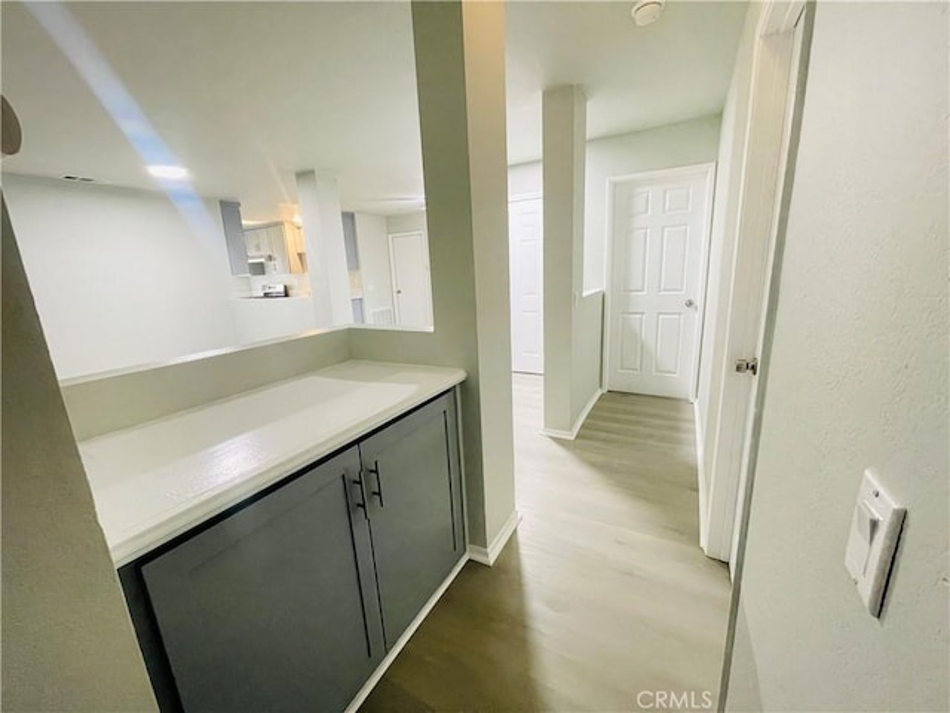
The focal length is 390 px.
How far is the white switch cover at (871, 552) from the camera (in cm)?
39.1
